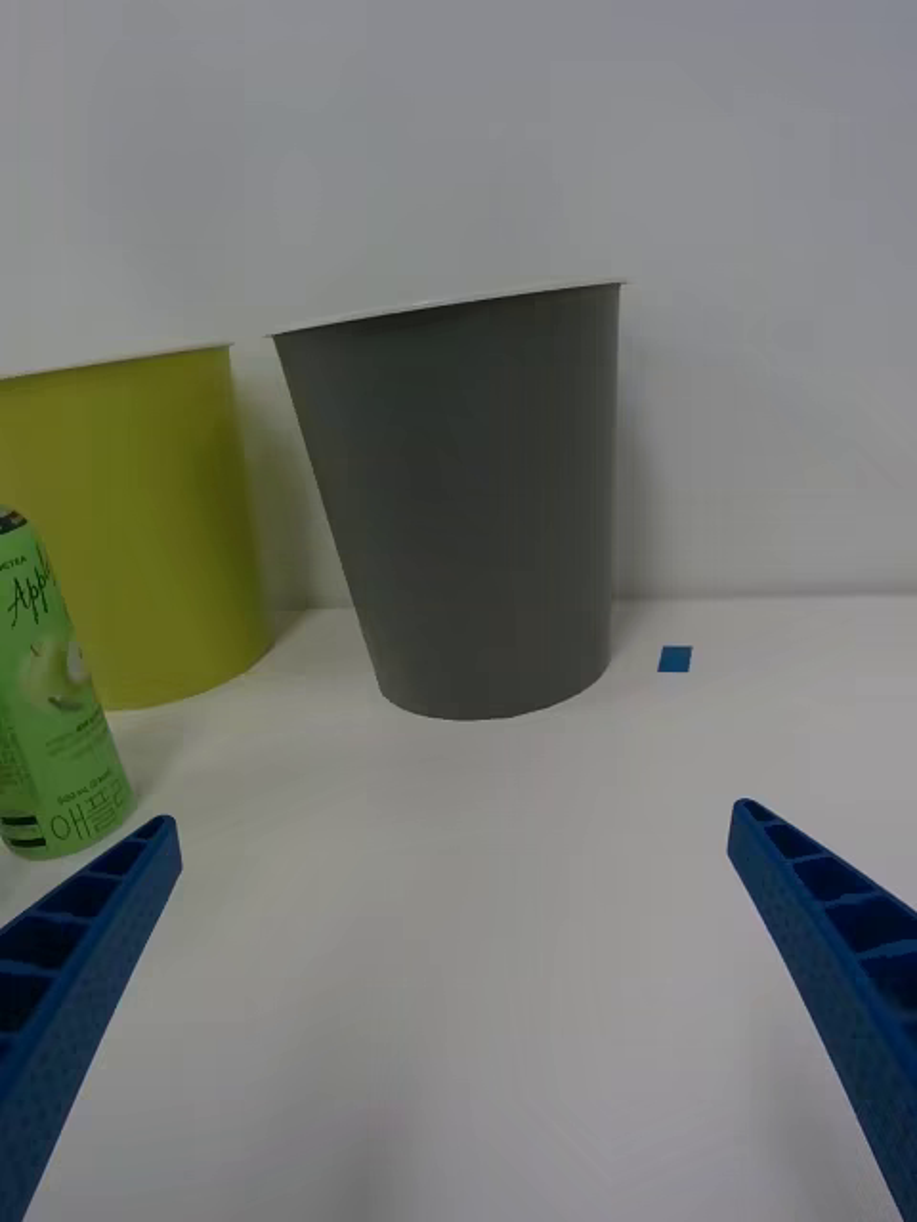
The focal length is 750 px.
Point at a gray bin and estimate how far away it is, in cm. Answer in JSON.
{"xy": [480, 514], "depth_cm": 38.8}
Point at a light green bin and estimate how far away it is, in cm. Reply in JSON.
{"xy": [146, 527], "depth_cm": 48.1}
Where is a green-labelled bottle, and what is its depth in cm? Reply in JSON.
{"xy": [50, 697], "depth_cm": 35.1}
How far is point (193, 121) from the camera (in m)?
0.52
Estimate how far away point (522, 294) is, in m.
0.34
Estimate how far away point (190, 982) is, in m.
0.29
